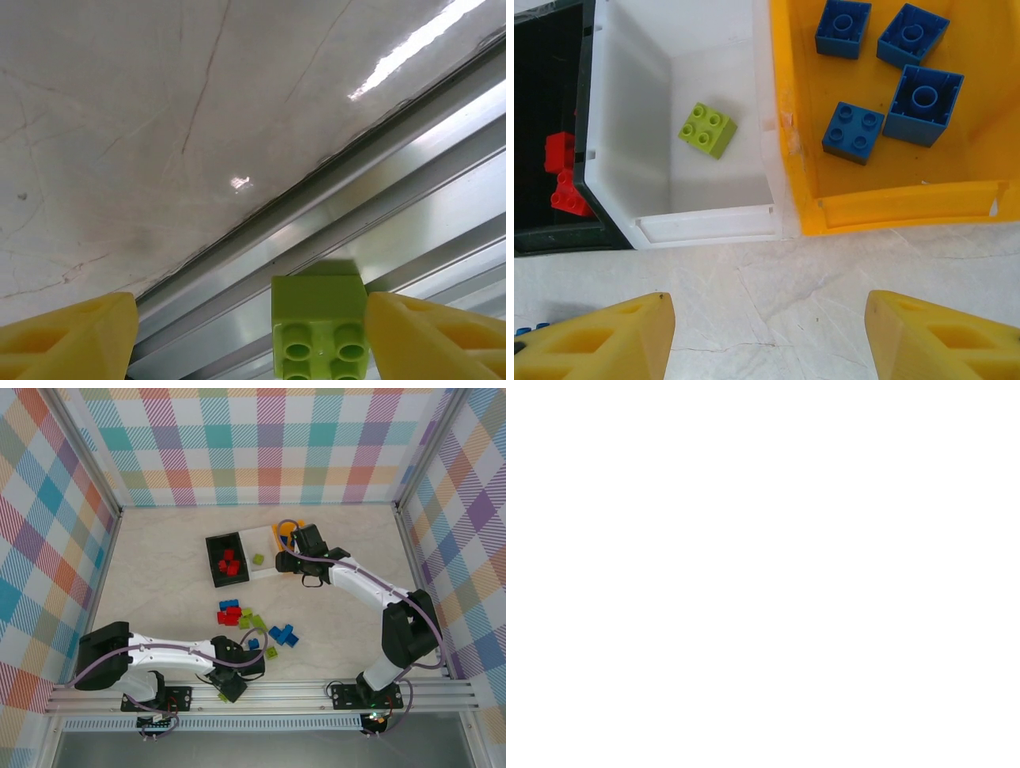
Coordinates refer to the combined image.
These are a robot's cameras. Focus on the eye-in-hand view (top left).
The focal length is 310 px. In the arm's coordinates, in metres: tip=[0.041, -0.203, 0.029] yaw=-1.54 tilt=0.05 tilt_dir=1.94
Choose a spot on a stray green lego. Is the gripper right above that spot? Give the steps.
Stray green lego: at (319, 325)
Spot straight below the gripper: (252, 269)
Error right in the picture ≈ 0.021 m
Error up in the picture ≈ -0.007 m
Picture right, in the arm's axes = (cos(yaw), sin(yaw)) = (cos(-1.54), sin(-1.54)) = (0.031, -1.000)
Picture up, in the arm's axes = (-sin(yaw), cos(yaw)) = (1.000, 0.031)
Move = error right * picture right + error up * picture up = 0.021 * (0.031, -1.000) + (-0.007) * (1.000, 0.031) = (-0.006, -0.021) m
Target = tip + move = (0.041, -0.203) + (-0.006, -0.021) = (0.035, -0.224) m
Length of the move = sqrt((-0.006)^2 + (-0.021)^2) = 0.022 m
Lined up (within 0.02 m)? 0.022 >= 0.02, so no
